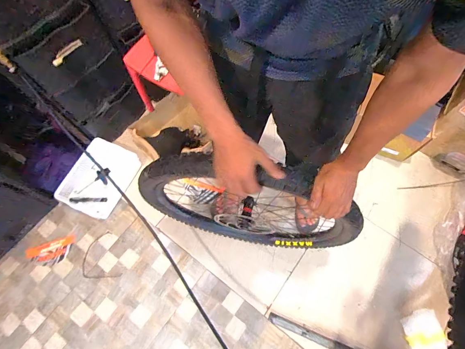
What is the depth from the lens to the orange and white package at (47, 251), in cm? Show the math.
Edge pixels: (26, 256), (74, 239)
Real span across the line of sight ≈ 22.8 cm
Apparent span = √((74 - 26)² + (256 - 239)²) = 51 px
Focal length ≈ 270 px
Depth = focal length · real span / apparent span = 270 · 22.8 / 51 = 120.7 cm
